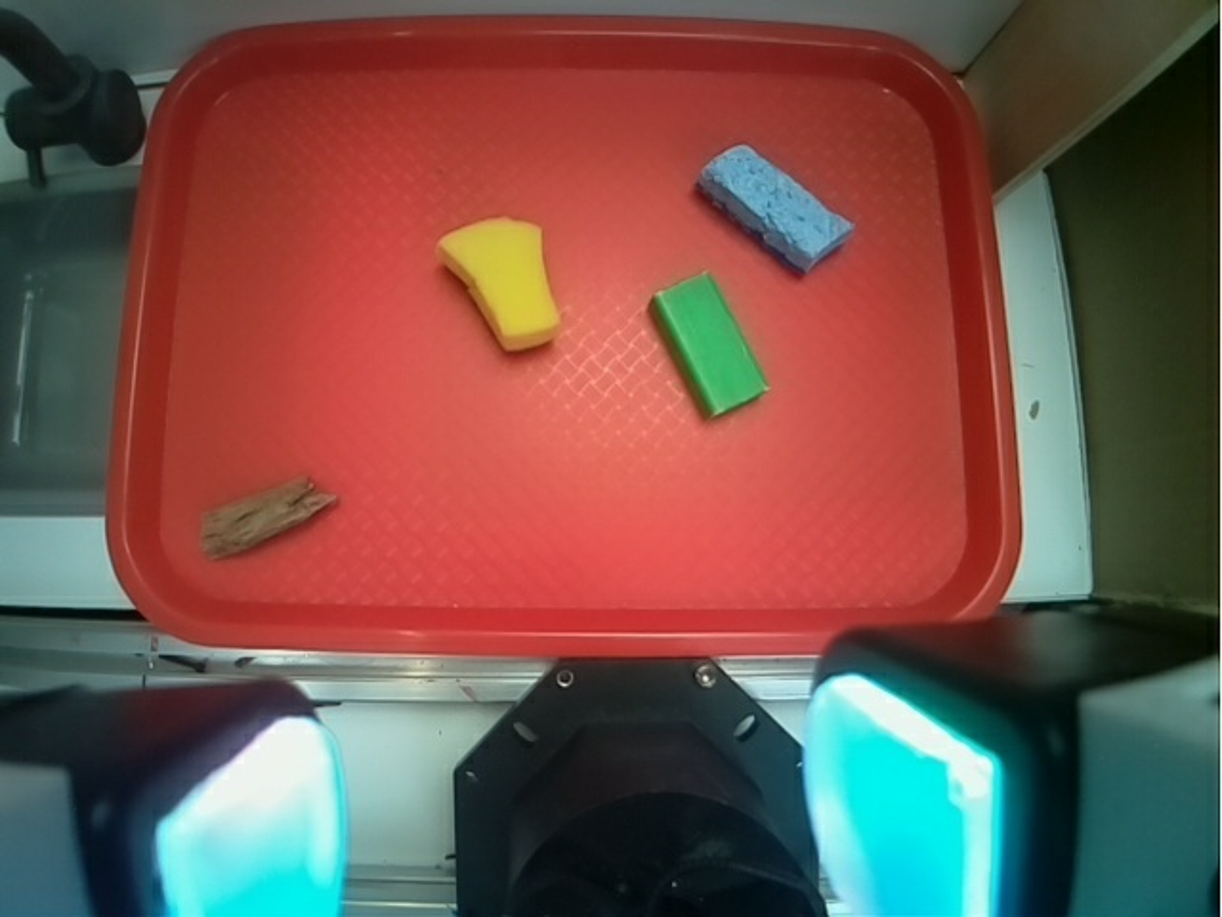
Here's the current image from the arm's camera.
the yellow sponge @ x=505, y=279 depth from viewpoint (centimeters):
29.0
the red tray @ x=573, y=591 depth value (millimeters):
293
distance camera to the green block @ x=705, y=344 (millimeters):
295
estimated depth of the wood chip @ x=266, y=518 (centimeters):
27.6
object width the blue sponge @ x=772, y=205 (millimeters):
33
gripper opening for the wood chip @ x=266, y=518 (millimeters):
22
